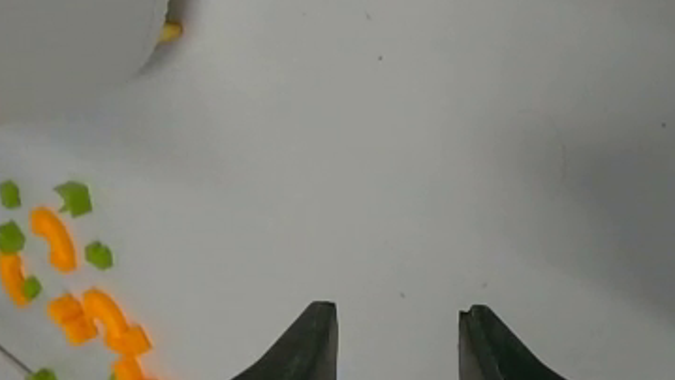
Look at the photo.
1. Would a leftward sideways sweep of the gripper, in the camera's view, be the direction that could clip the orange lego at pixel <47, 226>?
yes
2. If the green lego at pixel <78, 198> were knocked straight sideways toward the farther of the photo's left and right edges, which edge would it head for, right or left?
right
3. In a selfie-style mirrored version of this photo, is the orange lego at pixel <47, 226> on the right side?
yes
